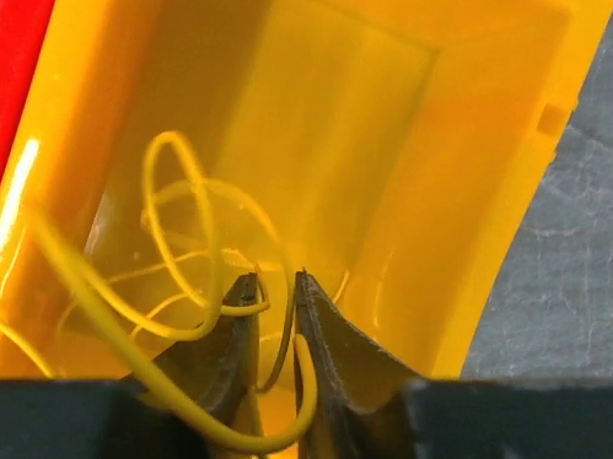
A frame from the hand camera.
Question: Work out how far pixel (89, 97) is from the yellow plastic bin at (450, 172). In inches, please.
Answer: approximately 4.0 inches

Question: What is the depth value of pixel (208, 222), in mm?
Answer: approximately 195 millimetres

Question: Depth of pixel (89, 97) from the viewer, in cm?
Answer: approximately 11.3 centimetres

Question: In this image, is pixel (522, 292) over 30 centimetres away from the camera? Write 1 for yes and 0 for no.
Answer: 0

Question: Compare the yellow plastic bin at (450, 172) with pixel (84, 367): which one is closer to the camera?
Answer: the yellow plastic bin at (450, 172)

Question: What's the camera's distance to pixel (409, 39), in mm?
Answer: approximately 190 millimetres

